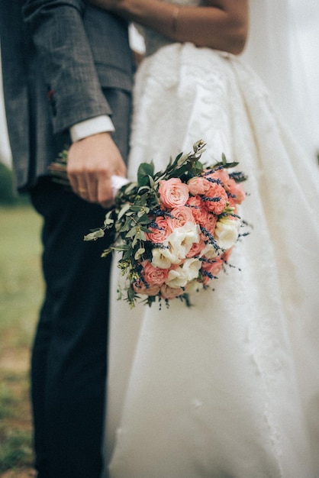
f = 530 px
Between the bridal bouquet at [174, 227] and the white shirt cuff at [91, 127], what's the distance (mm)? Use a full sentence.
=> The estimated distance from the white shirt cuff at [91, 127] to the bridal bouquet at [174, 227] is 252 millimeters.
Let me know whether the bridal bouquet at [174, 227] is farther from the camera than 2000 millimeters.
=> No.
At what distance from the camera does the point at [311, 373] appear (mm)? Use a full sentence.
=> The point at [311, 373] has a depth from the camera of 903 millimeters.
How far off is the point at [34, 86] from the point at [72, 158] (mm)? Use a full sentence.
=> The vector from the point at [72, 158] to the point at [34, 86] has a length of 178 millimeters.
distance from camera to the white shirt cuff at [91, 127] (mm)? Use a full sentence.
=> The estimated depth of the white shirt cuff at [91, 127] from the camera is 860 millimeters.
